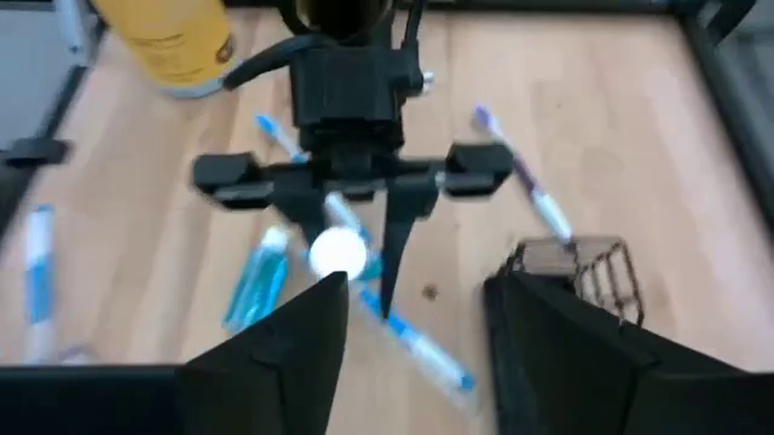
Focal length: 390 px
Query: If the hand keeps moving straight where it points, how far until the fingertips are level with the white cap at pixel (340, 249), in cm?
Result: 4.3 cm
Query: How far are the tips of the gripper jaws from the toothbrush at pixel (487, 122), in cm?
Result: 34.2 cm
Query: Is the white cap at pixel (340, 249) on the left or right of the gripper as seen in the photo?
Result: Left
